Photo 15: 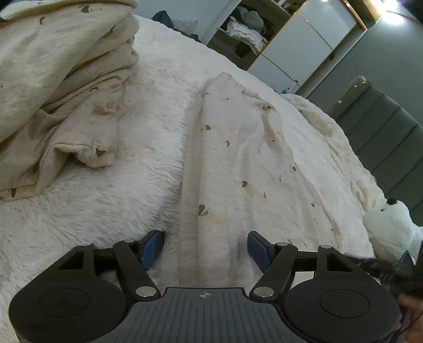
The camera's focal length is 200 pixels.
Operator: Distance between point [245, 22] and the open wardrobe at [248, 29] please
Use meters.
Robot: 0.08 m
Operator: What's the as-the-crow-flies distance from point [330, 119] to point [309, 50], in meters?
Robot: 1.09 m
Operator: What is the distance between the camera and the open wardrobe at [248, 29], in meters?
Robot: 1.39 m
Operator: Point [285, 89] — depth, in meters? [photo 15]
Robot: 1.70 m
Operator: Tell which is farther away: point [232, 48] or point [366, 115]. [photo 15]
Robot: point [232, 48]
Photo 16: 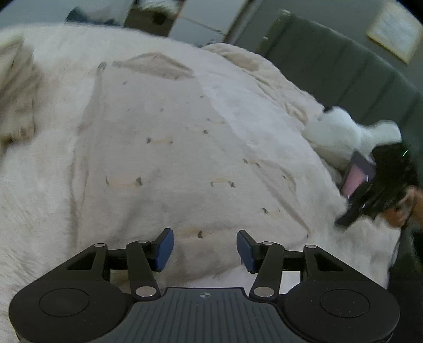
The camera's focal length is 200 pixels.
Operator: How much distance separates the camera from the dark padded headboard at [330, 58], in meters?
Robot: 0.90 m
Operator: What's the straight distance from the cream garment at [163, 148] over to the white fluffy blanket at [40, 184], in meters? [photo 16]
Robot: 0.14 m
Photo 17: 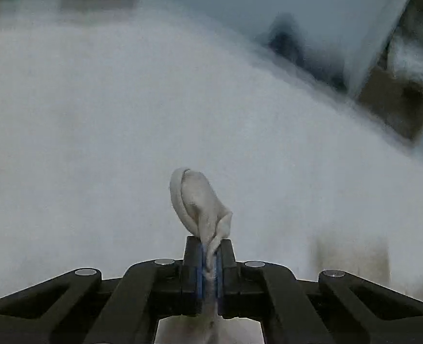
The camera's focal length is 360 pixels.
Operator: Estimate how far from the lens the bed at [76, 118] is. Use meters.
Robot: 0.49 m
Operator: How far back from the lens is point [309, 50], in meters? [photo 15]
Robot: 1.43 m
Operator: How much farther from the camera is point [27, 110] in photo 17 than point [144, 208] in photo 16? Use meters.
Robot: 0.29 m
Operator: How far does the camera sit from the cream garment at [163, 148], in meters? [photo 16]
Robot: 0.22 m
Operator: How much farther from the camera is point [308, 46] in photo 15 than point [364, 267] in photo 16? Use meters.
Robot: 1.11 m
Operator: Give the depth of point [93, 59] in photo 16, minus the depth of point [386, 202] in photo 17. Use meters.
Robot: -0.39 m
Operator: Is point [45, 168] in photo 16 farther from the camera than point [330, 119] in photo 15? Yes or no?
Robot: no
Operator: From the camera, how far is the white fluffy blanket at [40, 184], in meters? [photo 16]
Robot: 0.13 m
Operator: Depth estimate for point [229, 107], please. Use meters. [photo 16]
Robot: 0.47 m
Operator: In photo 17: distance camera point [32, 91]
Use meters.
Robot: 0.49 m
